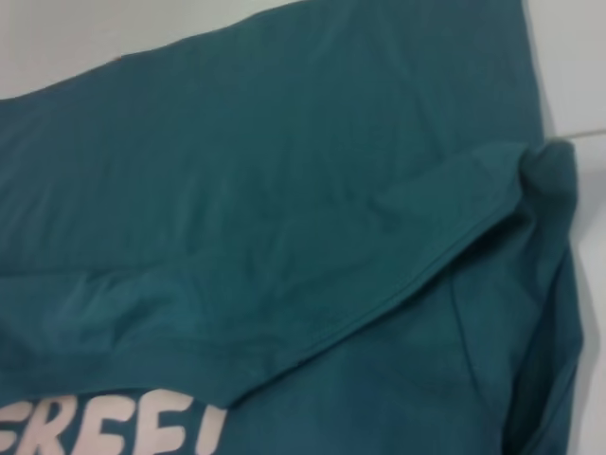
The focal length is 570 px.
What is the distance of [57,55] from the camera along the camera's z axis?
63.1 cm

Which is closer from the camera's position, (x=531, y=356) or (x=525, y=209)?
(x=531, y=356)

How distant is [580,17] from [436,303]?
21.4 centimetres

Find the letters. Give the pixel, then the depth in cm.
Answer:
[96,427], 32.4 cm

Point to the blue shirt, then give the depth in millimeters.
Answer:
(238, 171), 411 millimeters

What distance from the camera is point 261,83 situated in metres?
0.457

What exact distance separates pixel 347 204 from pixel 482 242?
0.289 feet

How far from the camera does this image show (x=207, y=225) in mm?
392

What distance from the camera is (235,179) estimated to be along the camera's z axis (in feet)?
1.336

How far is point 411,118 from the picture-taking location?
37.2cm

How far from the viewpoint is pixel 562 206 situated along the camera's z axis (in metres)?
0.292

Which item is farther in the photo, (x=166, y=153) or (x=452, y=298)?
(x=166, y=153)

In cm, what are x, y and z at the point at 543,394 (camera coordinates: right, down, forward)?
(10.1, 7.1, 24.9)

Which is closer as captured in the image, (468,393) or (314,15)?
(468,393)

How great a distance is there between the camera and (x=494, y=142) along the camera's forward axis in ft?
1.081

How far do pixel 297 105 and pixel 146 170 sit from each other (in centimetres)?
13.1

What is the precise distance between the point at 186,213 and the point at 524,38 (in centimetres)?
25.4

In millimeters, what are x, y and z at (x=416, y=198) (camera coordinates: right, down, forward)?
(62, -18, 329)

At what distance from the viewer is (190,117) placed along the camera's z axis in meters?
0.470
